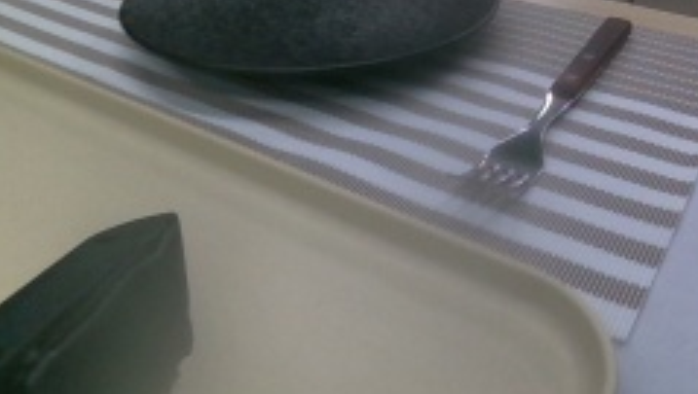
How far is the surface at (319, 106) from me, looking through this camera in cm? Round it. 30 centimetres.
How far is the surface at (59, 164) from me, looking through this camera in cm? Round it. 27 centimetres.
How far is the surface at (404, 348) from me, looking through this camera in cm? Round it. 18 centimetres.
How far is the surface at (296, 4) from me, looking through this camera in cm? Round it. 39 centimetres.
